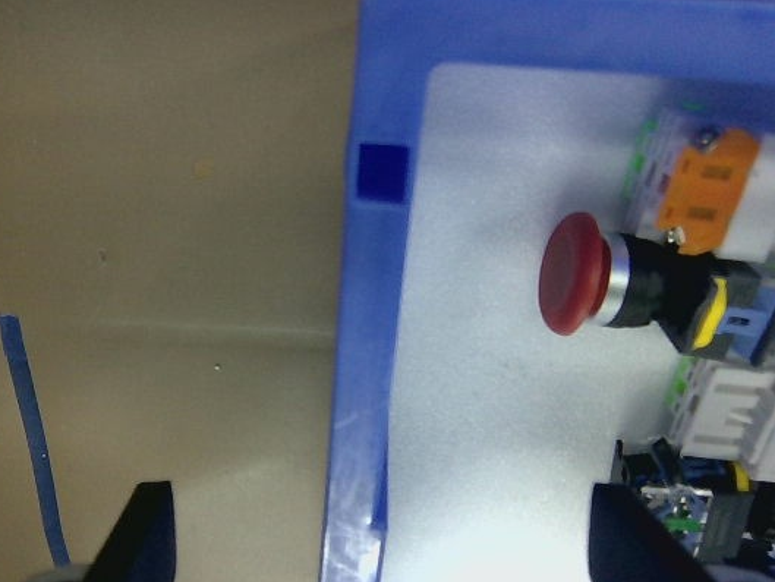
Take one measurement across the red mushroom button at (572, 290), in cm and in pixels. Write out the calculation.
Physical size ≈ 3.7 cm
Endpoints: (565, 334), (585, 212)
Apparent size = √((585 - 565)² + (334 - 212)²) = 124 px
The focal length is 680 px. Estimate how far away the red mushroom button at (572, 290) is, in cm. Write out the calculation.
Depth = focal length × physical size / apparent size = 680 × 3.7 / 124 = 20.3 cm
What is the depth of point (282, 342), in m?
0.289
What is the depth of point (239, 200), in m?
0.264
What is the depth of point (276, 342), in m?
0.289
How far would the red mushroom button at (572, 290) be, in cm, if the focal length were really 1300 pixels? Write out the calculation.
Depth = focal length × physical size / apparent size = 1300 × 3.7 / 124 = 38.8 cm
